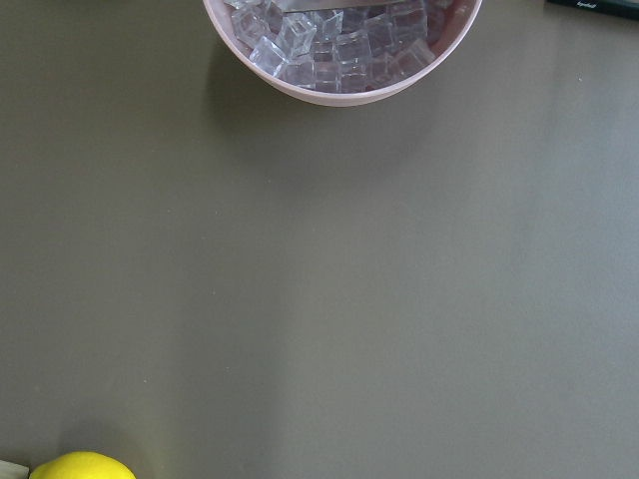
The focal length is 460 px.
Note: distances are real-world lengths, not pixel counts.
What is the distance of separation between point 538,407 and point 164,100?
41.8 centimetres

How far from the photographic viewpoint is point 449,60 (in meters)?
0.407

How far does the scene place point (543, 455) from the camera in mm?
388

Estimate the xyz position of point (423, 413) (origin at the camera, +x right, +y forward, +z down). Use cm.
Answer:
(8.7, 39.1, 14.9)

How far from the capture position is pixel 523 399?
15.37 inches

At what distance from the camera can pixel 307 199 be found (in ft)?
1.317

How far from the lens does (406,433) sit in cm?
39.0

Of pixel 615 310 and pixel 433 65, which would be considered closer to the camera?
pixel 433 65

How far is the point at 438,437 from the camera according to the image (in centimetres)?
39.0

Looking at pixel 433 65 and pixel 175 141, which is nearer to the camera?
pixel 433 65

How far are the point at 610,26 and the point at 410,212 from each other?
0.800 feet

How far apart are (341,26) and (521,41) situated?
172 millimetres

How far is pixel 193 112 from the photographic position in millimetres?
407

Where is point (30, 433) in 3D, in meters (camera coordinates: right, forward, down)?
(-0.249, 0.393, 0.168)

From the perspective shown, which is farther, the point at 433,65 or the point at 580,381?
the point at 580,381

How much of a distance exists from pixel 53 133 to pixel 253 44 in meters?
0.202

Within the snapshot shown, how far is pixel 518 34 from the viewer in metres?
0.408

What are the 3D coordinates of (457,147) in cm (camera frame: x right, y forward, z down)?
(11.9, 40.3, -7.9)

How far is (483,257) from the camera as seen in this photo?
1.304 feet

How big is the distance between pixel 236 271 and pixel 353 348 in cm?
12.1

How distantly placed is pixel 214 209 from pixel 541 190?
0.285 m
